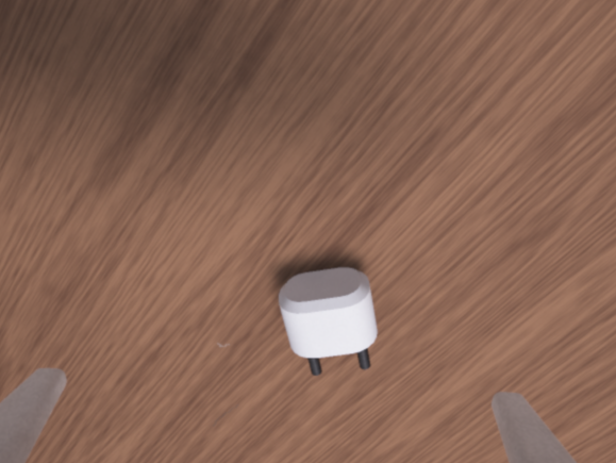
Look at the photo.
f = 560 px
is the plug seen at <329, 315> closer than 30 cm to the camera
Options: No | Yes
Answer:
Yes
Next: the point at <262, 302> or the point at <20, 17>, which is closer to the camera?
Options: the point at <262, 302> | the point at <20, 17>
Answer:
the point at <20, 17>
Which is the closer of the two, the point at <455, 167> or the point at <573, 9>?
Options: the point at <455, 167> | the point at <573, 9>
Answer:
the point at <573, 9>
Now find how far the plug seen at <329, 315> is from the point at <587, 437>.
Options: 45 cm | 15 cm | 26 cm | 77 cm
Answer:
15 cm
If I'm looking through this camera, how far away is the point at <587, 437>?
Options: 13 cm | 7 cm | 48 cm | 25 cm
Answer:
25 cm
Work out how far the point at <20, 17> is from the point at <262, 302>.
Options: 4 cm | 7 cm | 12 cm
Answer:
12 cm
